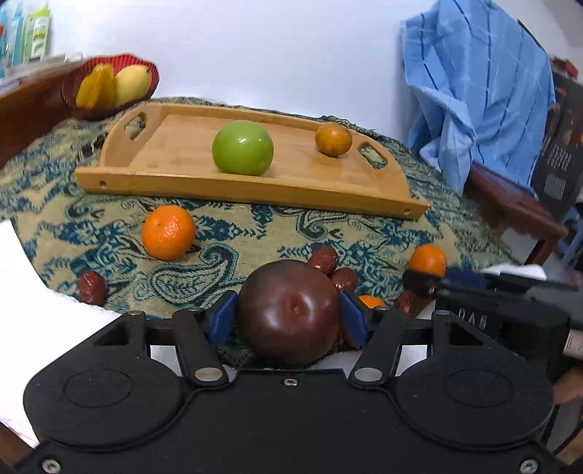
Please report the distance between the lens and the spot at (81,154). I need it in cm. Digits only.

26.6

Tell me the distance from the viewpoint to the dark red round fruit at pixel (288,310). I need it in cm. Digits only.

12.8

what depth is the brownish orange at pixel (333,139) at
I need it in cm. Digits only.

36.2

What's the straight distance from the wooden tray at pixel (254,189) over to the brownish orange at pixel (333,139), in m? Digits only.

0.174

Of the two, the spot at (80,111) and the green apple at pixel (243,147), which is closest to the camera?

green apple at pixel (243,147)

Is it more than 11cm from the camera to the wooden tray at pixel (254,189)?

Yep

